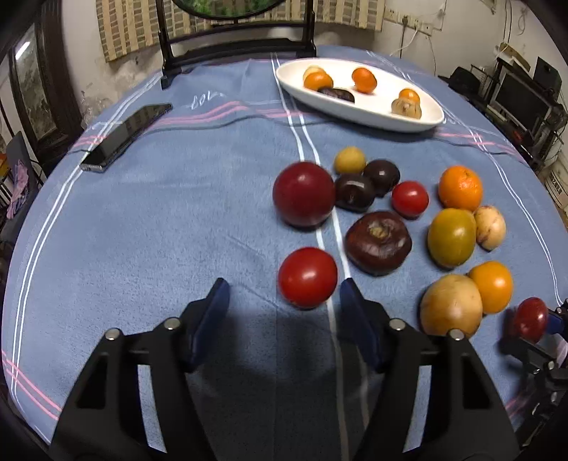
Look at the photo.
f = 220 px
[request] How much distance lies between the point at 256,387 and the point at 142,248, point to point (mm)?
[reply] 120
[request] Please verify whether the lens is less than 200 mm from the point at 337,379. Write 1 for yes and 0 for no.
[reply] 1
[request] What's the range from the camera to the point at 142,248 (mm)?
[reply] 134
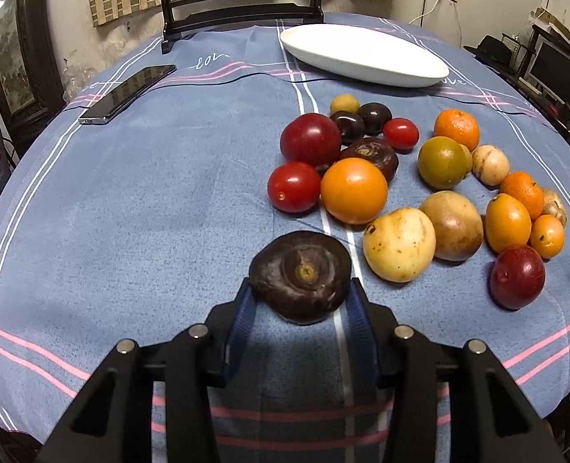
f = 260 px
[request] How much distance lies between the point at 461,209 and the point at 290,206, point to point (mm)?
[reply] 99
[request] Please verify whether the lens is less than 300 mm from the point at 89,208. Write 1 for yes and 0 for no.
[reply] 1
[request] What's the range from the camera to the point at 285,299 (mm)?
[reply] 102
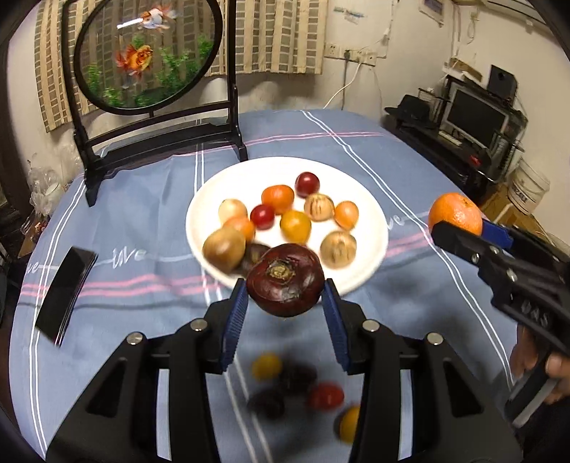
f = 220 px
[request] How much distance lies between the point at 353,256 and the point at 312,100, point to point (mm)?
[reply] 1075
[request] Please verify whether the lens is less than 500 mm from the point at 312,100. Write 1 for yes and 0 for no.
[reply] 0
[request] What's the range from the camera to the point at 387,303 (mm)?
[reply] 221
